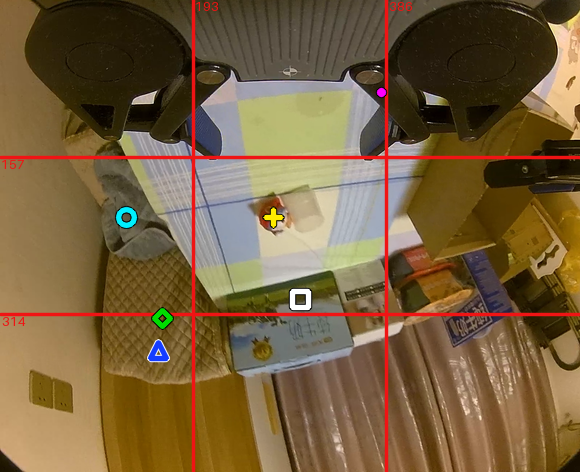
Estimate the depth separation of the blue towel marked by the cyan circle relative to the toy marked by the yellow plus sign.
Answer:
The gap is 276 mm.
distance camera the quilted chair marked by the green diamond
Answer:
It's about 690 mm away.
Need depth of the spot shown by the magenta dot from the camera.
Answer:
Close to 63 mm.
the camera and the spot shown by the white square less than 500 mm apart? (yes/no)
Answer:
no
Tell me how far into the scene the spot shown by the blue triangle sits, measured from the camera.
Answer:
Somewhere near 641 mm.
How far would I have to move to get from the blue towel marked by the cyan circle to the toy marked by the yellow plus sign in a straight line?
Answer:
The distance is about 531 mm.
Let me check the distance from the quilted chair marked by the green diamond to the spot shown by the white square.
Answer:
Looks like 412 mm.
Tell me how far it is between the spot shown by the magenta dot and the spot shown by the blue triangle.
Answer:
805 mm
